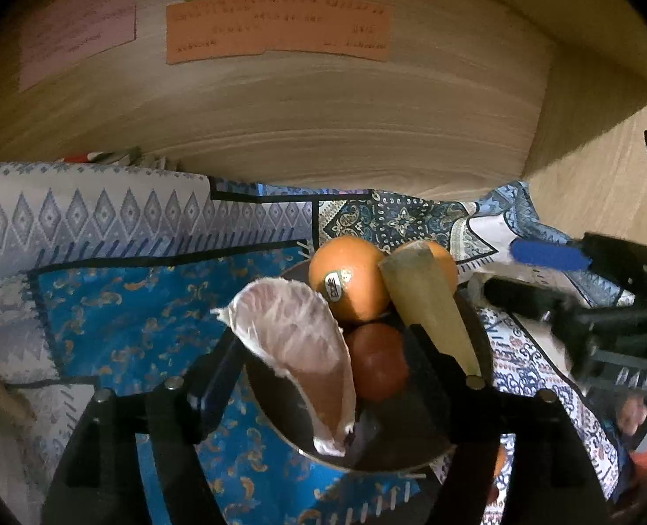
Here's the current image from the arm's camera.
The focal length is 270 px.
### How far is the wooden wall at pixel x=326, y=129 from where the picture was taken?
The depth is 24.8 cm.

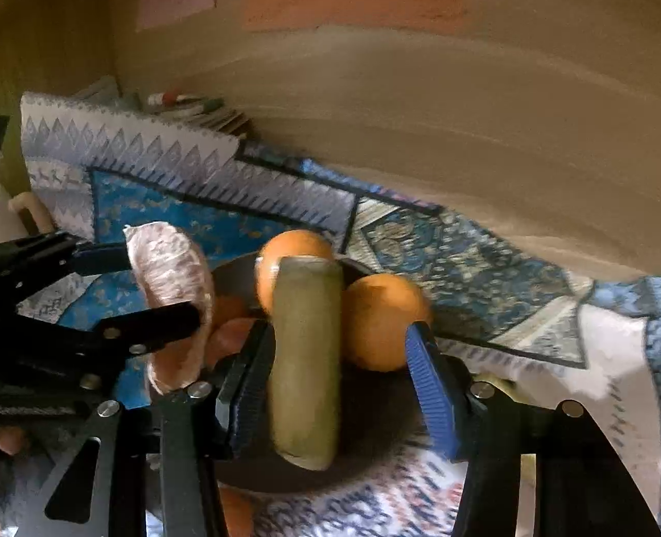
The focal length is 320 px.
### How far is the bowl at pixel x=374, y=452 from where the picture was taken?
The depth is 15.5 cm.

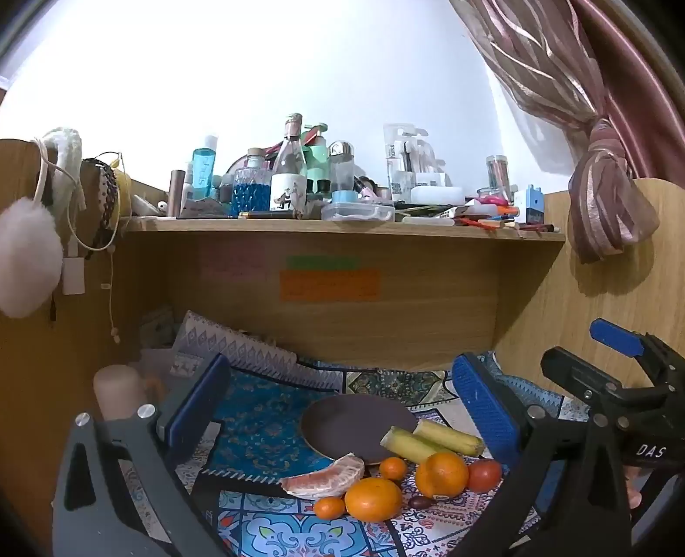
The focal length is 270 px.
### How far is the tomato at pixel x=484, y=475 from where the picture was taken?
The depth is 22.4 cm.

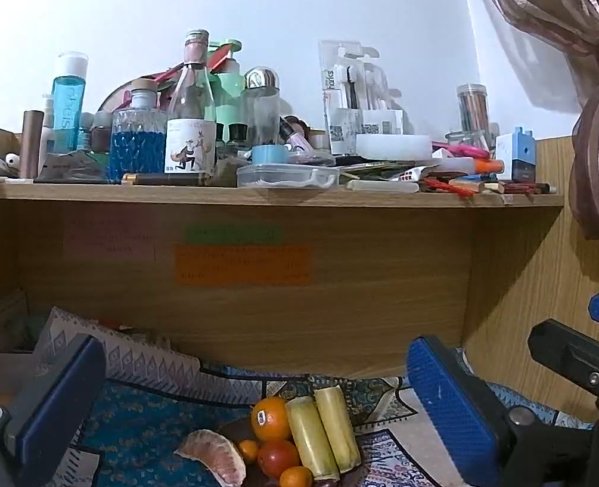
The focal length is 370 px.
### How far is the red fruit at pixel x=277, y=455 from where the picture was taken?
The depth is 36.8 cm.

